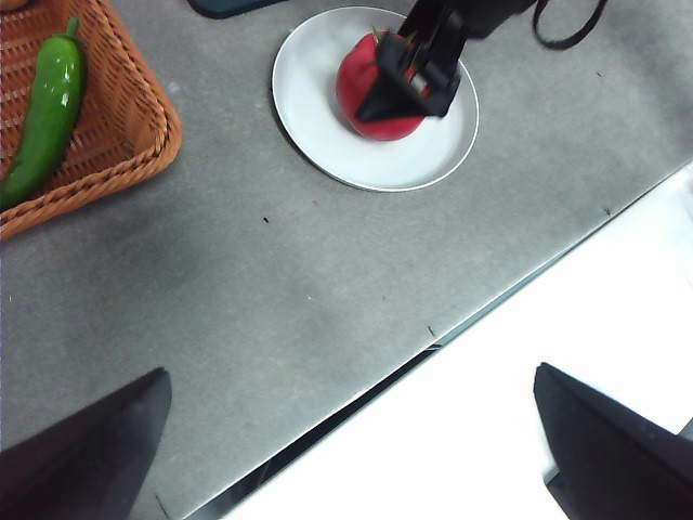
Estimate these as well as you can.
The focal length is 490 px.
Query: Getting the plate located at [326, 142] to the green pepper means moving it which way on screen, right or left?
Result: Left.
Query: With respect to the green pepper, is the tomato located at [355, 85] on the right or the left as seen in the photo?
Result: Right.
